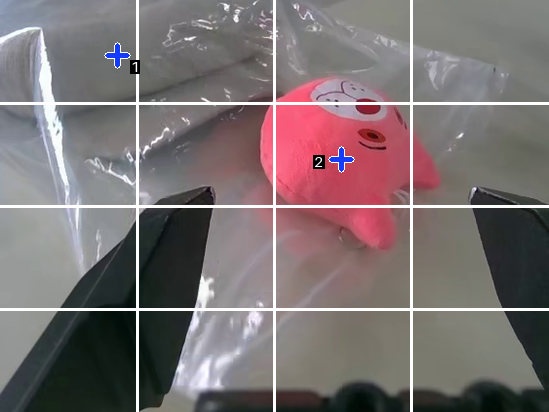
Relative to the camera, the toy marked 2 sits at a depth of 17 cm.
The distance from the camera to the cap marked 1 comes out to 19 cm.
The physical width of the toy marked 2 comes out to 7 cm.
